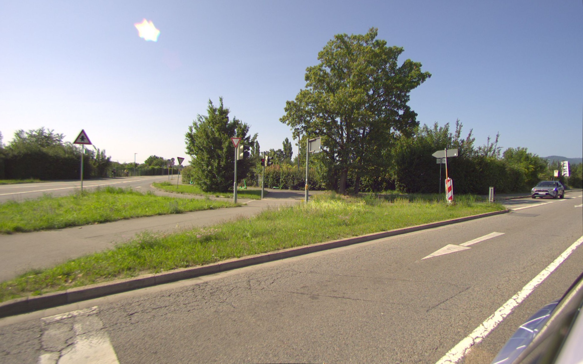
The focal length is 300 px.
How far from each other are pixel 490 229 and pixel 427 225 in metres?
1.91

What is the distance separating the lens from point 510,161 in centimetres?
3493

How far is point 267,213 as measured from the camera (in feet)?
31.5

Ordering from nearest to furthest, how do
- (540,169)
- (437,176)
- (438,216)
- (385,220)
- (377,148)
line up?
(385,220), (438,216), (377,148), (437,176), (540,169)

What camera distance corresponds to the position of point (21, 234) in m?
7.10

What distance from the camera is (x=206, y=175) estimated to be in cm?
2430

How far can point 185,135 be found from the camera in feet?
81.1

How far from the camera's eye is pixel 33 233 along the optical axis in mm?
7335

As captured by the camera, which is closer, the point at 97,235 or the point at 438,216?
the point at 97,235

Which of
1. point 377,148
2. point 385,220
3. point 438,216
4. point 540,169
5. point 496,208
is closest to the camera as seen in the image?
point 385,220

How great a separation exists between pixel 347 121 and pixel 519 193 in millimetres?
25861

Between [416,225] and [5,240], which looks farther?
[416,225]

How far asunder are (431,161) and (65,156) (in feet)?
154

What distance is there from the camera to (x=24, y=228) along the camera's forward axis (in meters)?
7.46

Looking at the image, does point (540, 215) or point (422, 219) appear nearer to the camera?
point (422, 219)

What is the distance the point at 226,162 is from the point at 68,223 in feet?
50.4

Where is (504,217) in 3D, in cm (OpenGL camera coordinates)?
(892, -155, -1238)

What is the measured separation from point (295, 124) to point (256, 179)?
43.3 feet

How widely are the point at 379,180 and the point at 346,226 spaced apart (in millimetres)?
22352

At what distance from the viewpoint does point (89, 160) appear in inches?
1831

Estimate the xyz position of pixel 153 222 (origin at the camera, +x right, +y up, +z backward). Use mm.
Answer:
(-4204, -1318, -9427)

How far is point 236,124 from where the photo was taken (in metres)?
25.8

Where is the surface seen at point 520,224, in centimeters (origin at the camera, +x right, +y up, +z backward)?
(802, -152, -1039)
